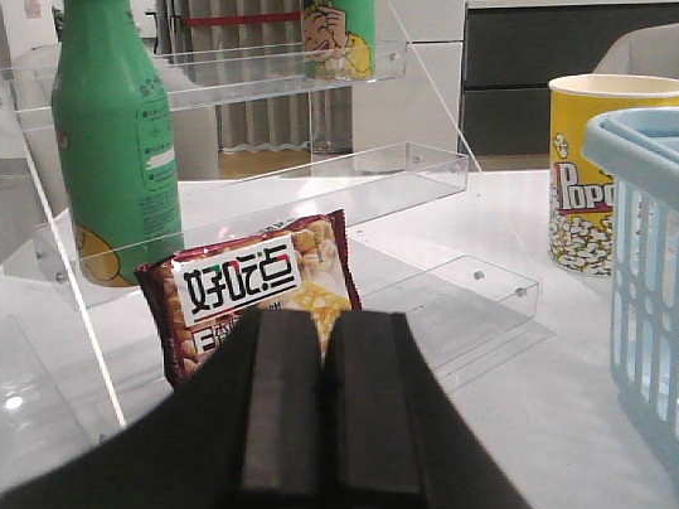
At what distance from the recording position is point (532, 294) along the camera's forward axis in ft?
1.86

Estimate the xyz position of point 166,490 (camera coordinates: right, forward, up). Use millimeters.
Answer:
(-18, 65, -24)

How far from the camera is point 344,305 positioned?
1.355 feet

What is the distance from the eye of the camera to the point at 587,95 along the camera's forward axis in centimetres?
53.2

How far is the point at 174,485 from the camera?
0.07 meters

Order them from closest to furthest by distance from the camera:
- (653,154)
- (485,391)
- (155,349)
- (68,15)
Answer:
(653,154) → (68,15) → (485,391) → (155,349)

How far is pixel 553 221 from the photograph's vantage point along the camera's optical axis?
0.62 metres

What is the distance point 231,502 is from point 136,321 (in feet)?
1.65

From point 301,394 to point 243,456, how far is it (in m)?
0.02

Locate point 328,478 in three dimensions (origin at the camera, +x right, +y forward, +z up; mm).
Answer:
(-1, 74, -26)

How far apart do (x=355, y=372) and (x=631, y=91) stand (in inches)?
23.11

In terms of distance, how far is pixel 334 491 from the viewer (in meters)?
0.07

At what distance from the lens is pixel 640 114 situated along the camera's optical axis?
0.40 m

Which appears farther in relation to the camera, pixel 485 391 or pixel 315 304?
pixel 485 391

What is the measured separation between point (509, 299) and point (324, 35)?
0.930 ft

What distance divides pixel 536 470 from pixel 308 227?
0.649ft

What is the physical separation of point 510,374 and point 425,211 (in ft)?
1.18

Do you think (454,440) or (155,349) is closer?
(454,440)

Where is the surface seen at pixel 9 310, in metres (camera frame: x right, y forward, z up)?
(-0.301, 0.565, -0.051)

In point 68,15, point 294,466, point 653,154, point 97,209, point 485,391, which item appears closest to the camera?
point 294,466

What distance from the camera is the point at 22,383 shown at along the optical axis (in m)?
0.46

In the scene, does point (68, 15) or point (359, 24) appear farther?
point (359, 24)

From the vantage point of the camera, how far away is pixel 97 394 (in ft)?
1.47
